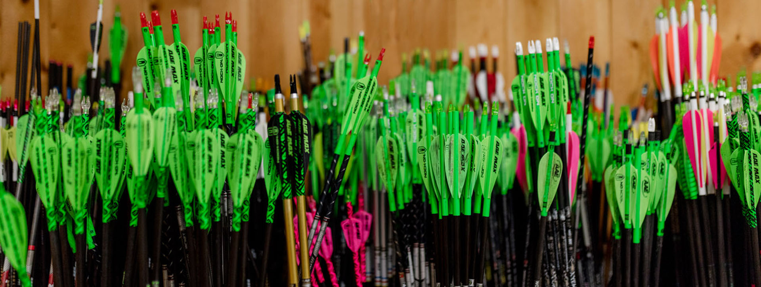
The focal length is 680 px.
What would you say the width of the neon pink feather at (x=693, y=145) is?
13 mm.

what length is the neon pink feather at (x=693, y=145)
67 mm.

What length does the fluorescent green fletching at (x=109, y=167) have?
68 mm.

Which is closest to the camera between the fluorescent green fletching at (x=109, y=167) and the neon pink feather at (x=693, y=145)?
The fluorescent green fletching.

